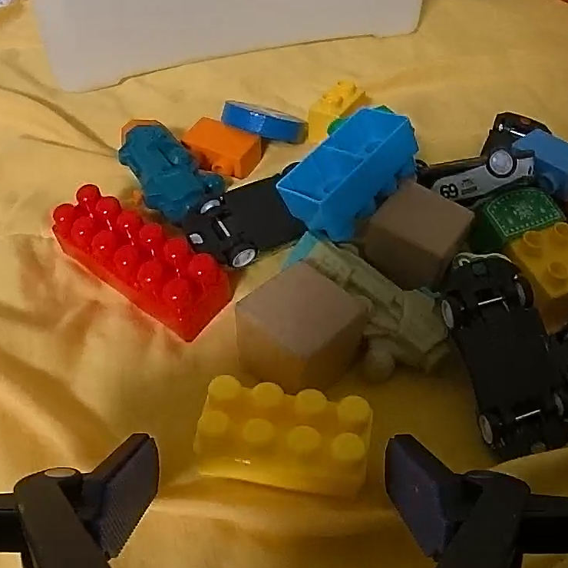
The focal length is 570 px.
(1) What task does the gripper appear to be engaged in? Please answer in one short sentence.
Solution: The gripper appears to be reaching to pick up a toy brick from a pile of toys.
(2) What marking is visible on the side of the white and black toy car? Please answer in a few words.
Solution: A black number, apparently 69
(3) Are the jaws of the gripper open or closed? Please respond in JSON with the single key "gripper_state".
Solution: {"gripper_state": "open"}
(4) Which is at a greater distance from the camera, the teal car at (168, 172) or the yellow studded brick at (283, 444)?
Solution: the teal car
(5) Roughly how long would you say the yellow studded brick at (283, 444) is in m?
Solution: 0.048 meters
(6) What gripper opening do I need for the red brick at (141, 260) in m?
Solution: 0.027 meters
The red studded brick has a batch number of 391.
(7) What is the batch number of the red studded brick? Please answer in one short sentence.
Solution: The batch number of the red studded brick is 391.
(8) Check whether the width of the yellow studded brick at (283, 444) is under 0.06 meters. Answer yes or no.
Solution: yes
